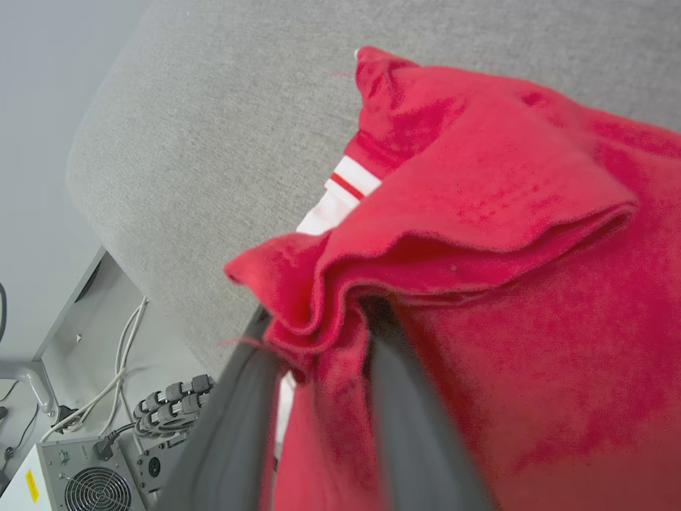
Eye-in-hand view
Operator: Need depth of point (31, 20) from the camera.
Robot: 19.7 inches
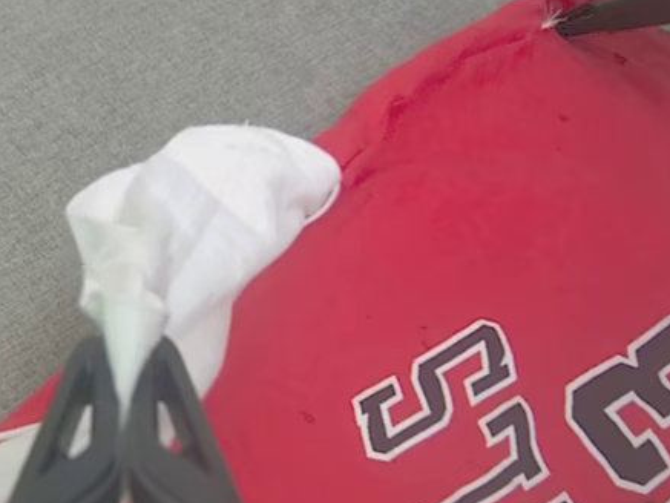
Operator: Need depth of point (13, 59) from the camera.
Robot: 11.2 inches
